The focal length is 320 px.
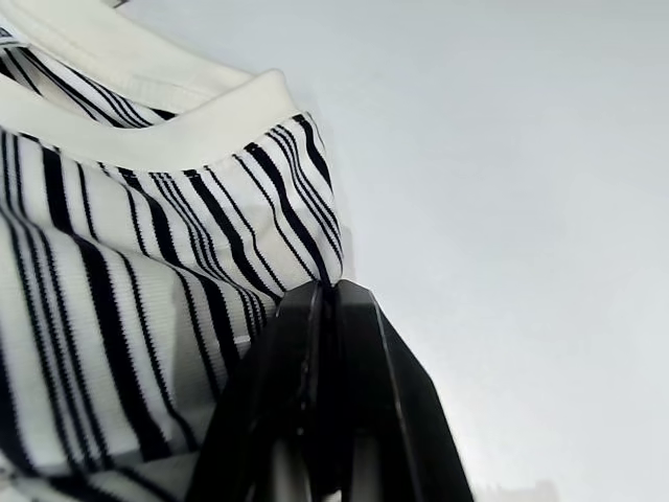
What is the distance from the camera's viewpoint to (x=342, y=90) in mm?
136

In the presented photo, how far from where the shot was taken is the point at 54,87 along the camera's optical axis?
128 mm

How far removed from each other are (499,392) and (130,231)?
0.411 feet

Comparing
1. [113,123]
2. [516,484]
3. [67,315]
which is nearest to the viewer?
[67,315]

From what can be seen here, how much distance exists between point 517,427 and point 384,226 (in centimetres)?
7.6

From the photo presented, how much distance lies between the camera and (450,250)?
4.61 inches

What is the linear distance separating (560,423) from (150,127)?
0.18 metres

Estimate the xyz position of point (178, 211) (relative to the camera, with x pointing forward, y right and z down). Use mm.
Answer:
(112, -55, -20)

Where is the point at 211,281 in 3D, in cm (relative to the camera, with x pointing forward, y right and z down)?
(9.0, -3.5, 0.3)

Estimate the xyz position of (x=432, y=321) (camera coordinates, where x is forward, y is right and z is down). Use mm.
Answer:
(107, 33, 17)

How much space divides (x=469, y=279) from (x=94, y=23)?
190mm

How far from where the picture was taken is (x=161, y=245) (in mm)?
100

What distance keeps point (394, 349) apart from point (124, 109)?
0.477ft

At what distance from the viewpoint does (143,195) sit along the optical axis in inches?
4.44

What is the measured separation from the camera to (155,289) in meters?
0.08

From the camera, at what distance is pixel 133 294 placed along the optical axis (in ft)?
0.24

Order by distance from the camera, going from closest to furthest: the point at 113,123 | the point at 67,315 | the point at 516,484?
the point at 67,315 < the point at 516,484 < the point at 113,123

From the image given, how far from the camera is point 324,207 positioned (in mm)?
118

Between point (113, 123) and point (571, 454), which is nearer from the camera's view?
point (571, 454)

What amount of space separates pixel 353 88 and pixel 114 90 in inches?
3.96

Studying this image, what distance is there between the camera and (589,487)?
0.09 meters

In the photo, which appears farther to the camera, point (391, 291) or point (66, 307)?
point (391, 291)

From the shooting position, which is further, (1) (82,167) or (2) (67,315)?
(1) (82,167)
